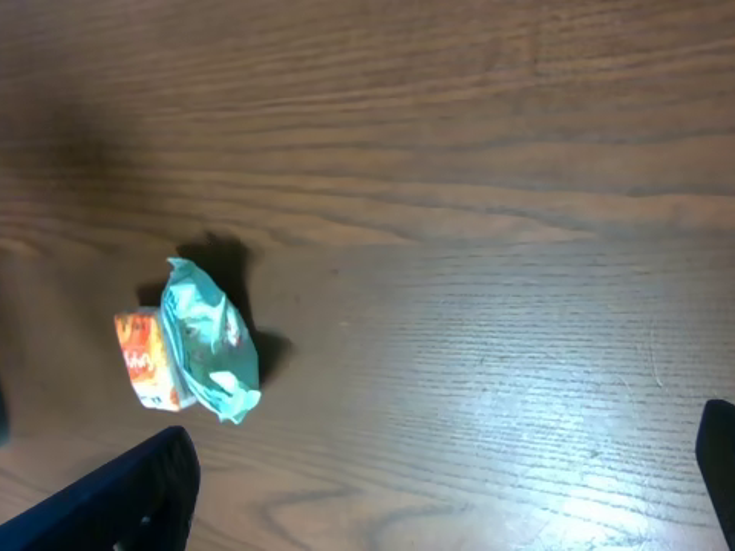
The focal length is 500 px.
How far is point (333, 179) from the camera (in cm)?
30.9
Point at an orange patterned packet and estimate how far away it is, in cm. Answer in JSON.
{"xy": [155, 381], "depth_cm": 35.5}
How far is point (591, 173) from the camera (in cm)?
25.6
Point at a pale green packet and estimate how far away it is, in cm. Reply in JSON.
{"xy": [207, 334], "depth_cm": 32.8}
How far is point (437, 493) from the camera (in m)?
0.34
